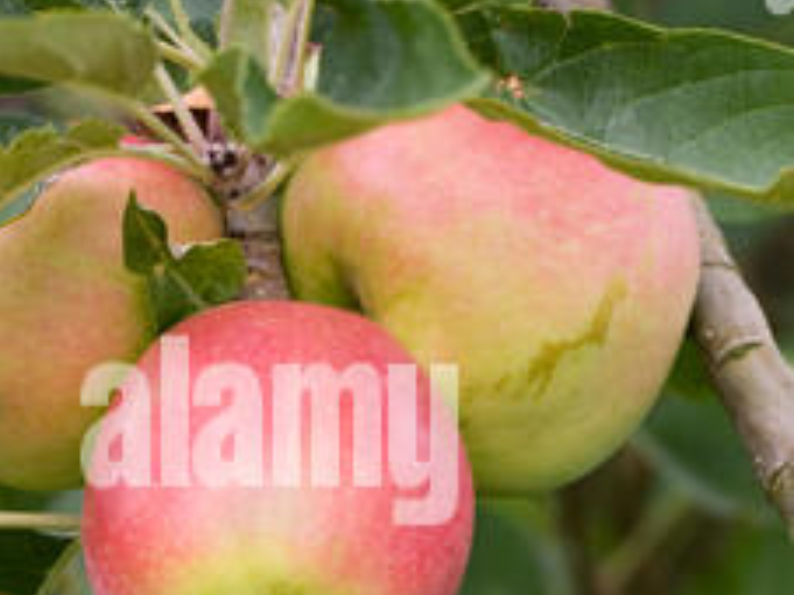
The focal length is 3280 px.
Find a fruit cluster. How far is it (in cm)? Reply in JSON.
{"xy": [358, 320], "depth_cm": 55.8}
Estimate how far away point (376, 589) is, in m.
0.54
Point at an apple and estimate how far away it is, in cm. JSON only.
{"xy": [505, 281], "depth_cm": 56.7}
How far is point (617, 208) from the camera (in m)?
0.57
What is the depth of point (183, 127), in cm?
57.9
